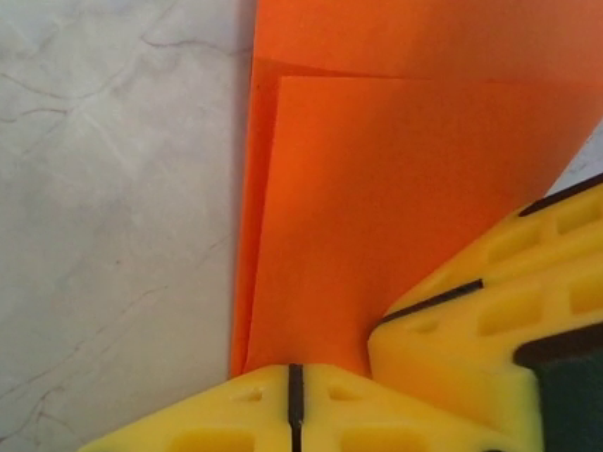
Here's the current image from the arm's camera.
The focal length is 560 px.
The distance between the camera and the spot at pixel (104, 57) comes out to 68 mm.
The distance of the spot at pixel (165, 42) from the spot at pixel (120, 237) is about 27 mm.
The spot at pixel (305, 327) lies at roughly 93 mm from the camera.
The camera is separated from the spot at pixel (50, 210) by 69 mm.
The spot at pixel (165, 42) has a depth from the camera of 72 mm.
